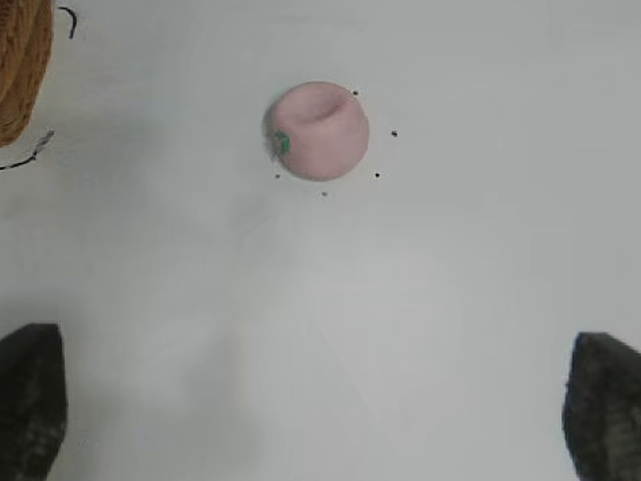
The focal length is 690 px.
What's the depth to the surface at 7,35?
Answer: 0.421 metres or so.
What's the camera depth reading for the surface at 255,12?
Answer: I'd say 0.521 metres.
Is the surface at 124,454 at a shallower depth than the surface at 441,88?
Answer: Yes.
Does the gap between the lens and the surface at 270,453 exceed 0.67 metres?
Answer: No.
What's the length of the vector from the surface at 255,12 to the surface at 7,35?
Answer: 0.181 metres
